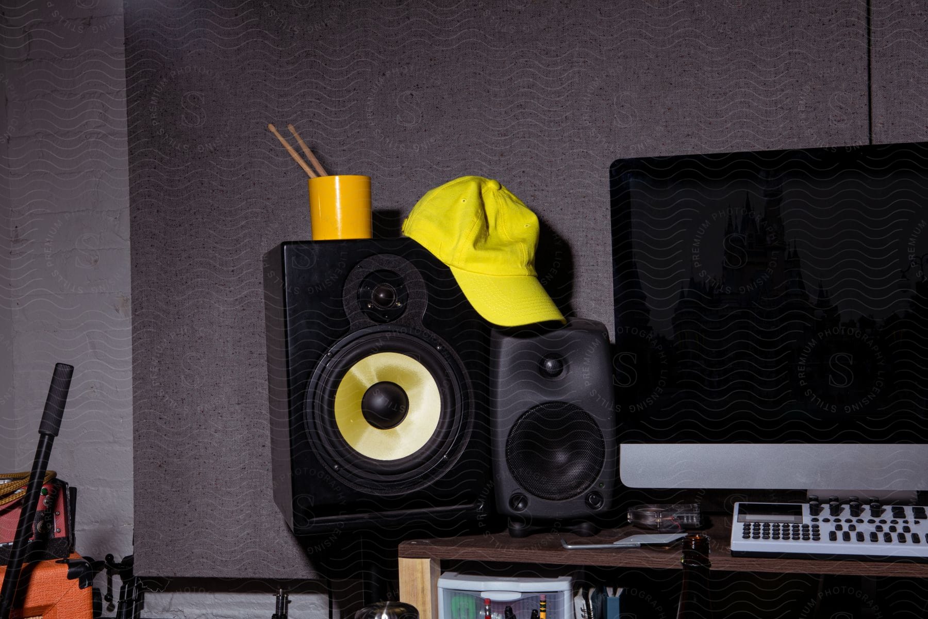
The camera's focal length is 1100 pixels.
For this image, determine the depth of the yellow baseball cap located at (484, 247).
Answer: The range from the camera to the yellow baseball cap located at (484, 247) is 56.8 inches.
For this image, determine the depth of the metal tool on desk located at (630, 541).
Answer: The range from the camera to the metal tool on desk located at (630, 541) is 55.9 inches.
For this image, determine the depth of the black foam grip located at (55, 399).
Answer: The range from the camera to the black foam grip located at (55, 399) is 60.6 inches.
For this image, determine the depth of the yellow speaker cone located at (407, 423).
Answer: The range from the camera to the yellow speaker cone located at (407, 423) is 55.4 inches.
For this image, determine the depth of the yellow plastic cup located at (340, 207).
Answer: The range from the camera to the yellow plastic cup located at (340, 207) is 58.6 inches.
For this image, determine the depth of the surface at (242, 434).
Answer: The range from the camera to the surface at (242, 434) is 71.3 inches.
